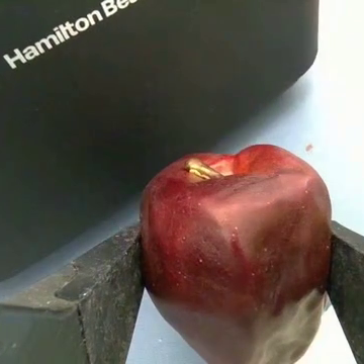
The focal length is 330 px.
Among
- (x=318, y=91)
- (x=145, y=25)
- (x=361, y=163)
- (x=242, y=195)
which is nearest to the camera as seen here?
(x=242, y=195)

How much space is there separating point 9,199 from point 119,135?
0.053m

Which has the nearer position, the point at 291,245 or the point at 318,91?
the point at 291,245

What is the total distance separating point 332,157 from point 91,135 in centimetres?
12.7

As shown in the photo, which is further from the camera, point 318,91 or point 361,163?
point 318,91

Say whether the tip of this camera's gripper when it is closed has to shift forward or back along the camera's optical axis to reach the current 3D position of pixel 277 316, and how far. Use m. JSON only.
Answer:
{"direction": "back", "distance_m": 0.021}

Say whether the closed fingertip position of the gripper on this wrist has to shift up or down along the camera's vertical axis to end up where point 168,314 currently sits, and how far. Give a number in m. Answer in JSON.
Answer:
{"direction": "down", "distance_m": 0.020}

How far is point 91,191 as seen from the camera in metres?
0.161

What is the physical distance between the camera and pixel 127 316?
0.286 ft

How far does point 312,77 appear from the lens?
0.218 m

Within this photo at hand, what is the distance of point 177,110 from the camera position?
16.1 cm

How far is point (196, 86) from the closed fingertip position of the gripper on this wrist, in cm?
8.3

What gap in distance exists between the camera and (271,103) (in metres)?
0.214

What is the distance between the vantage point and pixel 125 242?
0.294ft

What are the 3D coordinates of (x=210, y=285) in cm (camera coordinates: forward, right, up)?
(8.5, 0.7, -2.7)

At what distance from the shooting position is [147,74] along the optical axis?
0.140m

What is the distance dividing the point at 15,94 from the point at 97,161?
0.046m

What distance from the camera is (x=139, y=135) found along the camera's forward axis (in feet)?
0.514

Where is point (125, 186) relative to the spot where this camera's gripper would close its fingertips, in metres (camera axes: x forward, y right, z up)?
(0.064, -0.046, 0.018)

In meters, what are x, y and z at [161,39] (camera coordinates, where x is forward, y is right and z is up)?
(0.134, -0.008, 0.058)

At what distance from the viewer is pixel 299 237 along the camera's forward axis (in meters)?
0.085

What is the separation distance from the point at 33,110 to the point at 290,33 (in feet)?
0.428

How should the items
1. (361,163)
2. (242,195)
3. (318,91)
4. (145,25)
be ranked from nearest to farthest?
(242,195) → (145,25) → (361,163) → (318,91)

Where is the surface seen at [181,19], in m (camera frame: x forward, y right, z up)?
(0.133, 0.000, 0.066)

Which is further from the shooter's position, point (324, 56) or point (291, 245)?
point (324, 56)

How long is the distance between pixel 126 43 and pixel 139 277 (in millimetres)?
87
